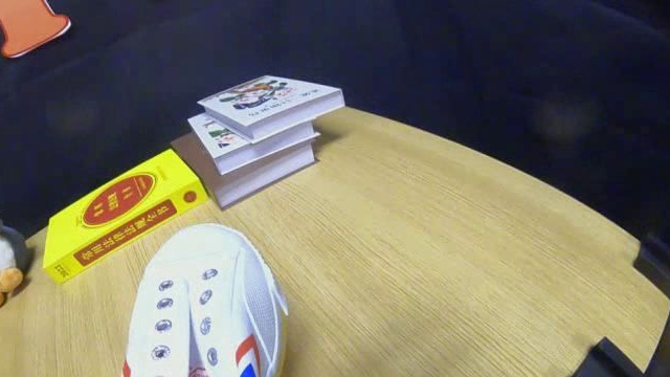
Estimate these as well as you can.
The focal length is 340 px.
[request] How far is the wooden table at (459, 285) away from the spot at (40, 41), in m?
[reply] roughly 0.814 metres
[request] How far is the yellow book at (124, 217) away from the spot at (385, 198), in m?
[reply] roughly 0.332 metres
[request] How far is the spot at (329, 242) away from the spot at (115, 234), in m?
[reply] roughly 0.279 metres
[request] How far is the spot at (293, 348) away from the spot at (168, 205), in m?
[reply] roughly 0.291 metres
